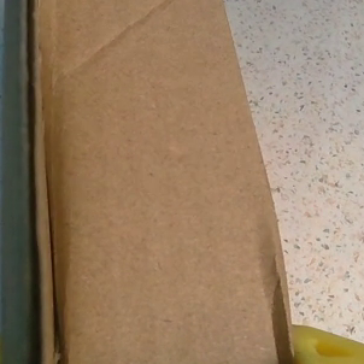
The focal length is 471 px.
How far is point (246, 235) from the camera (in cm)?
8.7
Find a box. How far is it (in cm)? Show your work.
Position in the image: (146, 192)
Edge pixels: (4, 177), (265, 177)
Size in pixels = 265 − 4 = 261 px
Real size ≈ 5.0 cm
Depth = focal length × real size / size in pixels = 471 × 5.0 / 261 = 9.0 cm
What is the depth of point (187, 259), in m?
0.083
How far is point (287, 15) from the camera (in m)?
0.351
